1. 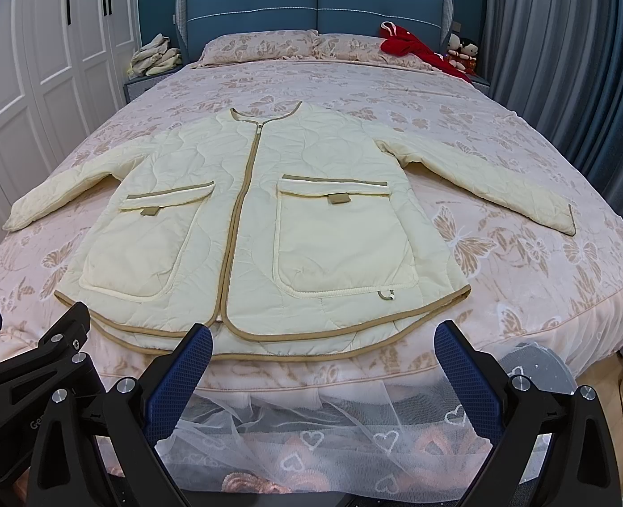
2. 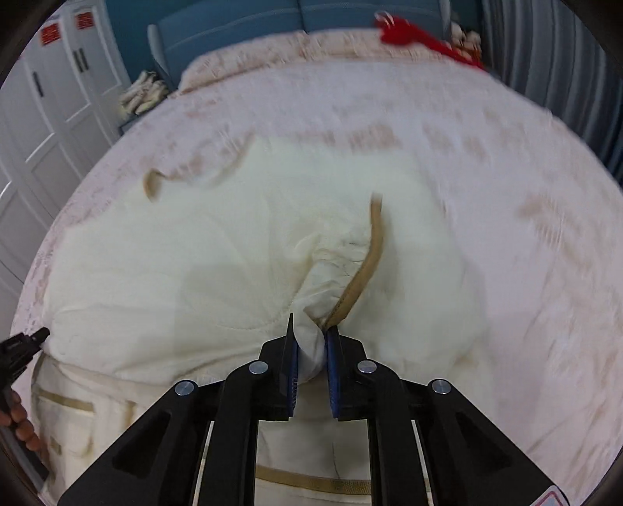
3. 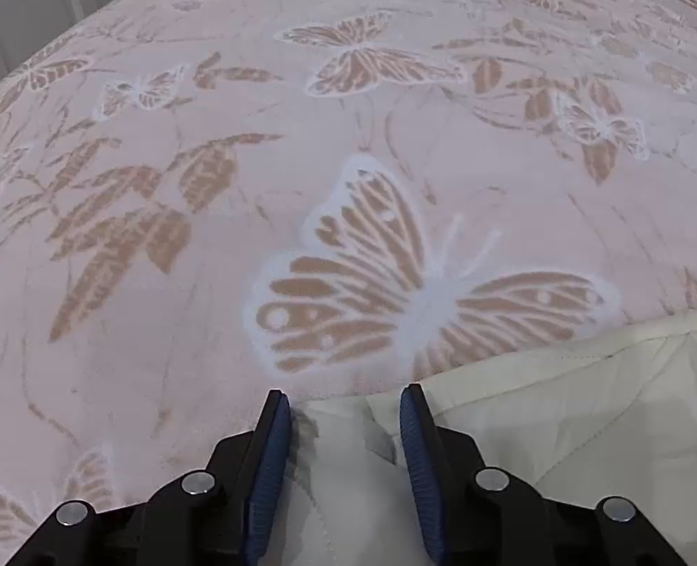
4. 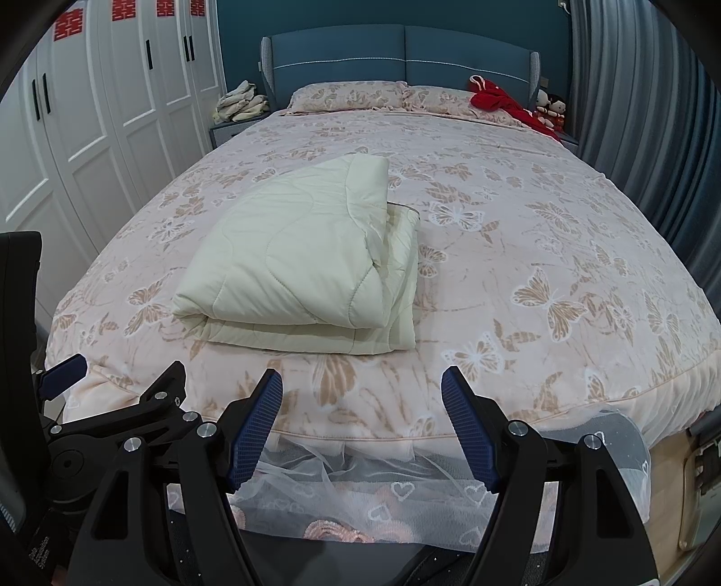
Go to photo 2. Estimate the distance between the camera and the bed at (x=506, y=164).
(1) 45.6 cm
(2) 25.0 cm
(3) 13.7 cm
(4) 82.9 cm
(2) 25.0 cm
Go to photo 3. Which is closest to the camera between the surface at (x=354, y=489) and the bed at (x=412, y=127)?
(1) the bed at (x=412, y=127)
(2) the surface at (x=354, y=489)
(2) the surface at (x=354, y=489)
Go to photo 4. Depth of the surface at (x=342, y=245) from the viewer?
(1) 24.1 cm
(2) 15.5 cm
(1) 24.1 cm
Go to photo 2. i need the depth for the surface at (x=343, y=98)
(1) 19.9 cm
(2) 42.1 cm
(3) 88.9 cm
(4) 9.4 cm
(2) 42.1 cm
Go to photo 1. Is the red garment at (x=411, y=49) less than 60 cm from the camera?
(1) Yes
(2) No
(2) No
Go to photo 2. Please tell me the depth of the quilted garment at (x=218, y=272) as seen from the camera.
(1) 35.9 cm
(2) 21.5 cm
(2) 21.5 cm
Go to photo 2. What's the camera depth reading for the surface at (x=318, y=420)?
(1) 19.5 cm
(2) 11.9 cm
(2) 11.9 cm
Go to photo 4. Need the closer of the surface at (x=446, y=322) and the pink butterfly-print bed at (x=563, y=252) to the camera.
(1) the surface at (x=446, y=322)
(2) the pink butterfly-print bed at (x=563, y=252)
(1) the surface at (x=446, y=322)
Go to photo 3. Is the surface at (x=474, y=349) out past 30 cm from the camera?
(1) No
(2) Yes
(1) No
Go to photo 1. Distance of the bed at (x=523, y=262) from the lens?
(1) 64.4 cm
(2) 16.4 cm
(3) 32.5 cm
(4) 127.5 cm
(3) 32.5 cm
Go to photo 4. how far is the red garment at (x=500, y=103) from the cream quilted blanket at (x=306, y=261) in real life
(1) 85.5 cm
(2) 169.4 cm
(2) 169.4 cm
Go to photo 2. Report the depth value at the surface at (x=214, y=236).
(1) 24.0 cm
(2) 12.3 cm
(1) 24.0 cm
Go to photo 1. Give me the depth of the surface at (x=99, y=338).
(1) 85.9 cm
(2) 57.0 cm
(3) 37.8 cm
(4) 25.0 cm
(4) 25.0 cm
